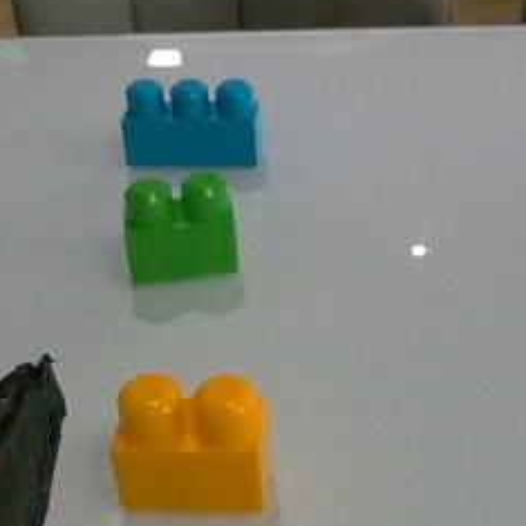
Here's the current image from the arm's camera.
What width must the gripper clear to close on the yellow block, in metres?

The estimated width of the yellow block is 0.064m.

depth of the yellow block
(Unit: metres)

Seen from the camera, the yellow block lies at a depth of 0.368m.

